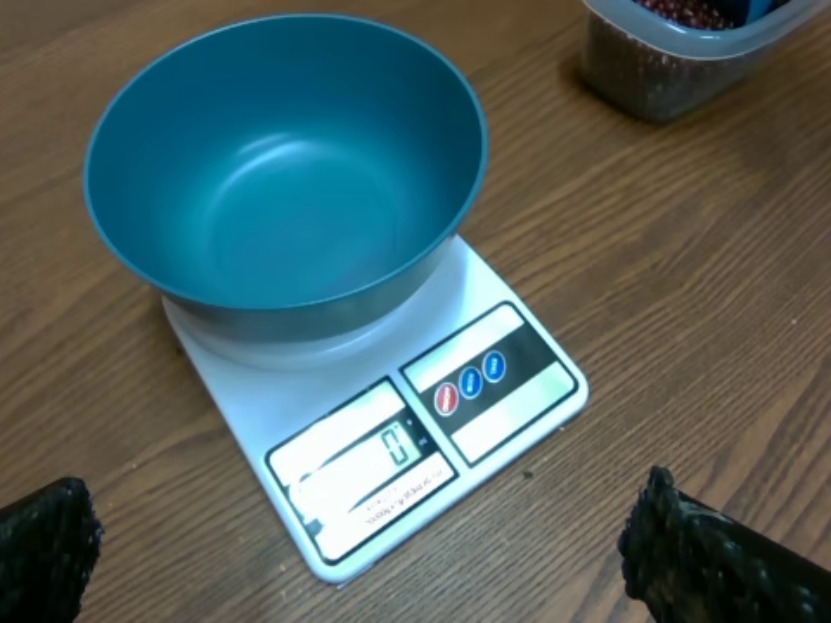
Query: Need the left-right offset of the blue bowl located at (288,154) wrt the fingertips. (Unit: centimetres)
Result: 4.6 left
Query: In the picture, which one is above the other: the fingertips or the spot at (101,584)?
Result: the fingertips
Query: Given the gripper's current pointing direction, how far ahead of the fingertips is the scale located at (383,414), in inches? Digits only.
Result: 5.5
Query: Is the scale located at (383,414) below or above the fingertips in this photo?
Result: above
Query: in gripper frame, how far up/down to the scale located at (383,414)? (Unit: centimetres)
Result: 8.3 down
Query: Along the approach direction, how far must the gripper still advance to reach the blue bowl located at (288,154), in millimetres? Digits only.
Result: 248
